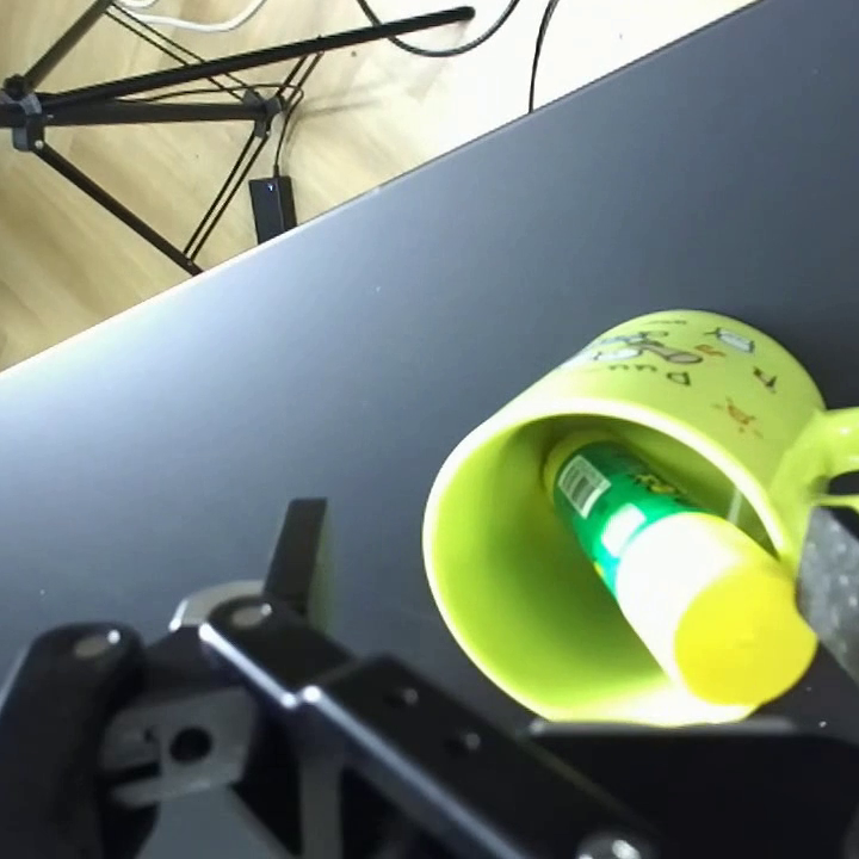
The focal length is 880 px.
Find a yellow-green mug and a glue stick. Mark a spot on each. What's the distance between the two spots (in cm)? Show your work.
Yellow-green mug: at (684, 383), depth ≈ 19.3 cm
Glue stick: at (700, 586), depth ≈ 16.5 cm
Offset across the image ≈ 4.0 cm
Depth offset = 19.3 - 16.5 = 2.8 cm
Distance = √(offset across the image² + depth offset²) = √(4.0² + 2.8²) = 4.9 cm
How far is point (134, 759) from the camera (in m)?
0.10
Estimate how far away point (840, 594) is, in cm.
14.5
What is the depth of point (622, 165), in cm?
25.7
